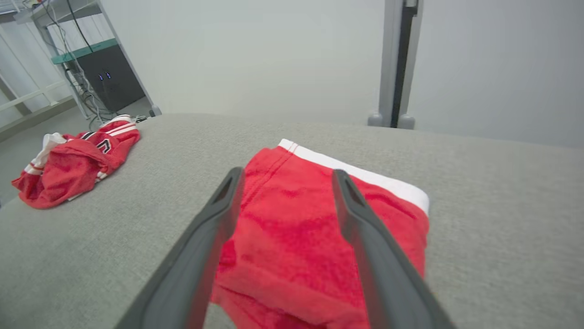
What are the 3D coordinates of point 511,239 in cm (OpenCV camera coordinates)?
(17.3, 6.1, 16.8)

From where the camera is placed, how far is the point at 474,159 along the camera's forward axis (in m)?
0.25

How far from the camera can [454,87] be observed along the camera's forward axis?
505mm

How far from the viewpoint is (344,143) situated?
1.038 feet

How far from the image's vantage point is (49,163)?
30.9cm

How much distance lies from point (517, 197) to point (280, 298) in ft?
0.76

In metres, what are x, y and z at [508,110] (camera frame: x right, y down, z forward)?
(0.487, -0.115, 0.480)

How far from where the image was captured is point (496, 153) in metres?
0.26

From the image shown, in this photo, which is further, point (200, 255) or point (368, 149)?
point (368, 149)

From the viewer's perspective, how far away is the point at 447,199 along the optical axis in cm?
20.8

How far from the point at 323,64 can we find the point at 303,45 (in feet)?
0.24

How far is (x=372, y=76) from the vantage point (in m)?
0.57

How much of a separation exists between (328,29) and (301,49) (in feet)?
0.29

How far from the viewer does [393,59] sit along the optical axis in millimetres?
527

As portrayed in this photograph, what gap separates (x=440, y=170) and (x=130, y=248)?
13.21 inches

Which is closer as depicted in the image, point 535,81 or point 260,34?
point 535,81

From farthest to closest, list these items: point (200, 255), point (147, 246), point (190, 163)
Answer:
1. point (190, 163)
2. point (147, 246)
3. point (200, 255)

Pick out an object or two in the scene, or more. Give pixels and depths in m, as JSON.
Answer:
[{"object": "red cloth", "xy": [296, 228], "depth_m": 0.150}]
